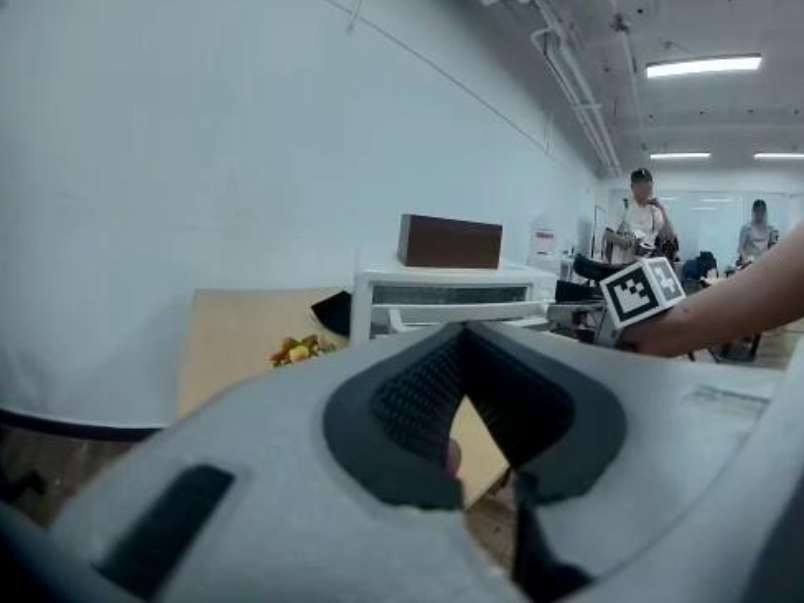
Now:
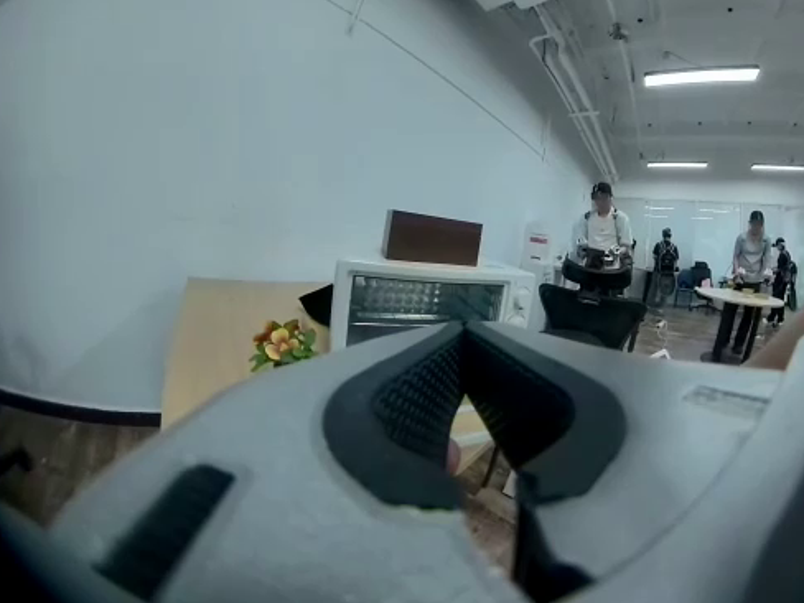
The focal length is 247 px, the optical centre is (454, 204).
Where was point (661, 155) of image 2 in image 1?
[664, 146]
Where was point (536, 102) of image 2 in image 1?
[538, 97]
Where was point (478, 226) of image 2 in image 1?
[498, 228]
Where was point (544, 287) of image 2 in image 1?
[557, 285]
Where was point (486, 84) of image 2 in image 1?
[489, 80]
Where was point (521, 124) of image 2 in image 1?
[524, 119]
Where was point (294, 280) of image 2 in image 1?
[303, 287]
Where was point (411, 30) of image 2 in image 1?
[411, 27]
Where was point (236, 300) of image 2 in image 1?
[246, 311]
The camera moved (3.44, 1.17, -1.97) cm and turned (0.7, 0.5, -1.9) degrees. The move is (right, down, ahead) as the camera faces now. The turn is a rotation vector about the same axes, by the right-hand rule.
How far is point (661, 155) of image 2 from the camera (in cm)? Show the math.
Same point in image 1: (664, 146)
Lens distortion: too large to triangulate
Depth ≈ 458.3 cm
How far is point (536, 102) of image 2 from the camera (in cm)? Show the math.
Same point in image 1: (538, 97)
Lens distortion: too large to triangulate
Depth ≈ 283.1 cm
